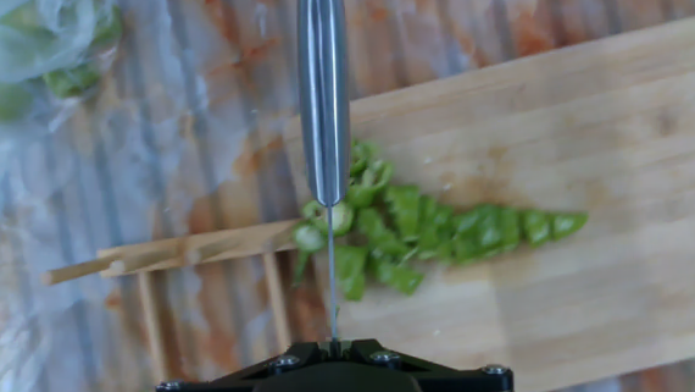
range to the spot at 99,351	16.8 inches
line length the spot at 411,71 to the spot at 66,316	13.0 inches
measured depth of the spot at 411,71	16.6 inches
